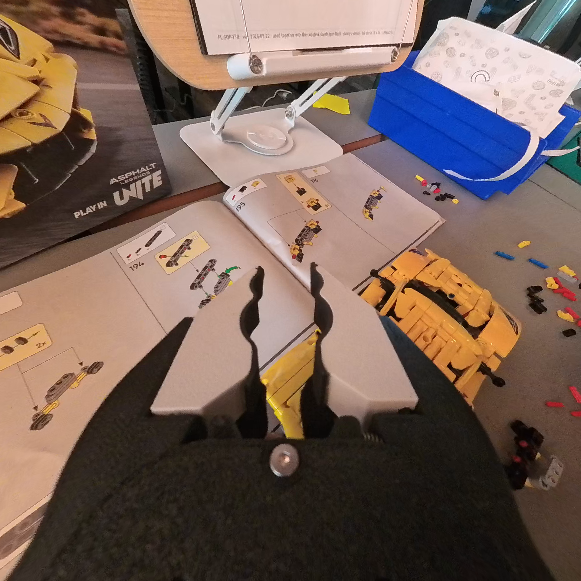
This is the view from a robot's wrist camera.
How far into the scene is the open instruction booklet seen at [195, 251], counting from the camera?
approximately 0.243 metres
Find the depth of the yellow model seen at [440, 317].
approximately 0.184 metres
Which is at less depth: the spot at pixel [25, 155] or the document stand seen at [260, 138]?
the spot at pixel [25, 155]
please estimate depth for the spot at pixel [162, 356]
approximately 0.077 metres
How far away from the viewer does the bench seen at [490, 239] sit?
approximately 0.357 metres
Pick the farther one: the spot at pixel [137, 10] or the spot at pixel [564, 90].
the spot at pixel [564, 90]
